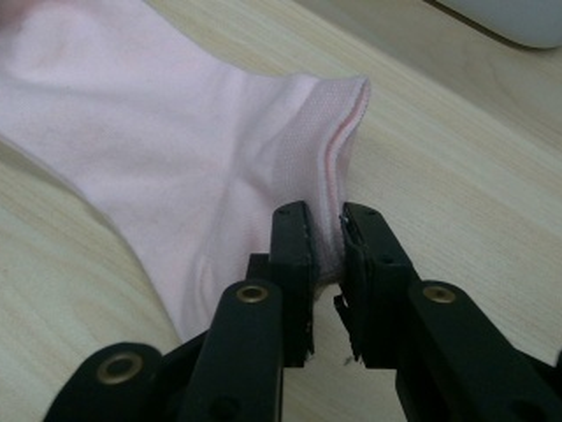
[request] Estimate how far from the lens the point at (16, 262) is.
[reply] Its depth is about 13.9 cm.
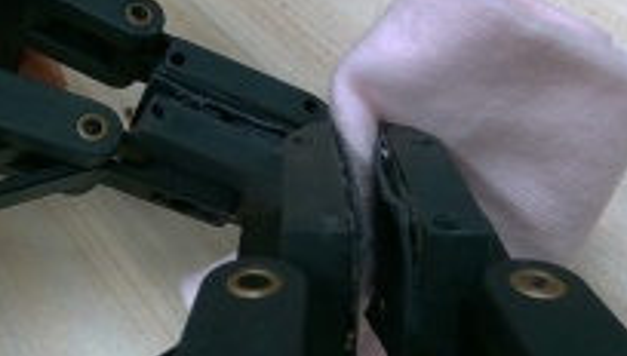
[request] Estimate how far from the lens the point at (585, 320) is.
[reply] Its depth is about 6.4 cm.
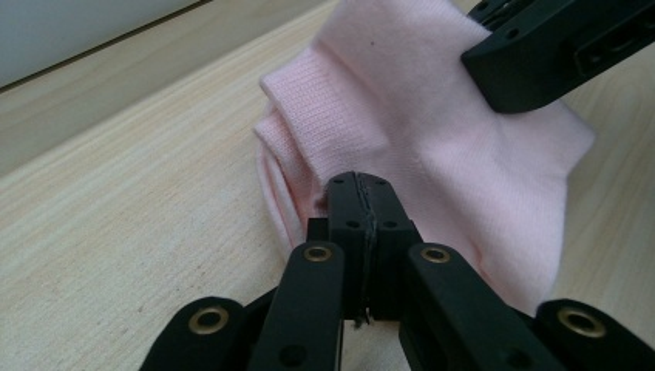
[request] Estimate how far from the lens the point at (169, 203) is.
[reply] Its depth is about 12.2 cm.
